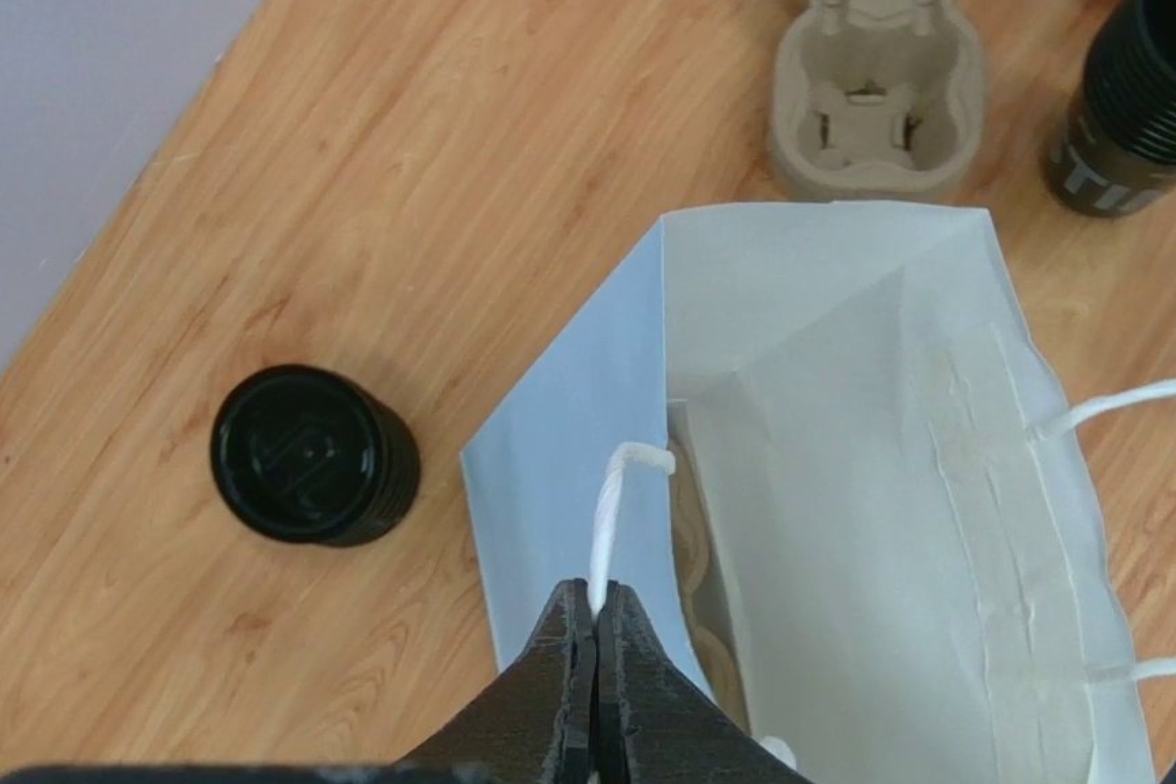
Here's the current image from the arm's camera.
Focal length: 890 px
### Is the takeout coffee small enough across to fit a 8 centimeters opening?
no

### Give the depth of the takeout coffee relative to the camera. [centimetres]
roughly 45.6 centimeters

